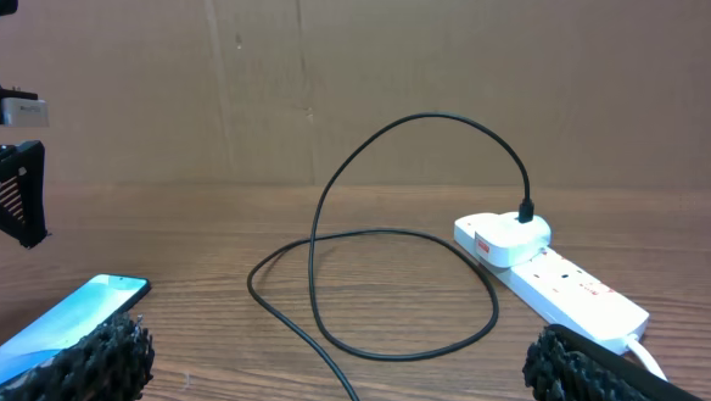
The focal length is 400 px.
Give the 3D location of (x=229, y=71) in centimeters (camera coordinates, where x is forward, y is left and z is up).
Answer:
(60.4, 19.5, 19.9)

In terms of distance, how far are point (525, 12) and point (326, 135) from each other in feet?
1.052

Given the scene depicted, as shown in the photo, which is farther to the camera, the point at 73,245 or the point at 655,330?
the point at 73,245

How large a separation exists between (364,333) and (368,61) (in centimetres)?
38.5

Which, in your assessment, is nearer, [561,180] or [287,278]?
[287,278]

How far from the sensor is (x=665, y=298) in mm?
366

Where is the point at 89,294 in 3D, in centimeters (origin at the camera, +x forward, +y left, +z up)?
(40.6, 27.9, -9.9)

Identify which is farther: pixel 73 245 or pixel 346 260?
pixel 73 245

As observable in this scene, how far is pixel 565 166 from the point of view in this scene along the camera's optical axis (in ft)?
1.919

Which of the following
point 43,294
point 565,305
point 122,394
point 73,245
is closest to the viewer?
point 122,394

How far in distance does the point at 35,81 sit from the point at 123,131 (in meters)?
0.170

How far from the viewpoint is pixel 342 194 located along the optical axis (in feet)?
2.011

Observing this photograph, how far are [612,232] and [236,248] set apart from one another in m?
0.455

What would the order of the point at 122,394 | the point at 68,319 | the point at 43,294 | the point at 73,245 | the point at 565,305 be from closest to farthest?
the point at 122,394
the point at 565,305
the point at 68,319
the point at 43,294
the point at 73,245

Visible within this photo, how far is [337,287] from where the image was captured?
41.0cm

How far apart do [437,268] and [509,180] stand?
253 mm

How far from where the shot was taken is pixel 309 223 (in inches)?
21.16

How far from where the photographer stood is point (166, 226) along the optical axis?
55.4cm

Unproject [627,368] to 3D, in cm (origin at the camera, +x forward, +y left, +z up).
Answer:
(7.1, -4.8, -3.0)

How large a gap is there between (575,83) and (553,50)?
5.5cm

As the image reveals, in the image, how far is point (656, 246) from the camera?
441 mm

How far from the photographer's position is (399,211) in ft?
1.807

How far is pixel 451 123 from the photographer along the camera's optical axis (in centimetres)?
58.6
